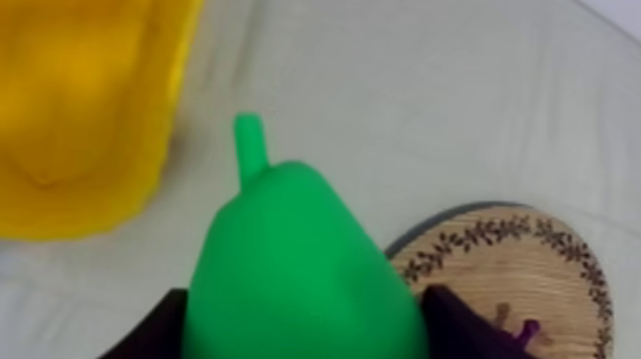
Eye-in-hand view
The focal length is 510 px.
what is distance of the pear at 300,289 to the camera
4 in
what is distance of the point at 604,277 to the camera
18 in
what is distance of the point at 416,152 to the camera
17 in
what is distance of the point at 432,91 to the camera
18 in
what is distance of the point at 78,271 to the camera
15 in
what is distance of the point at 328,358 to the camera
4 in
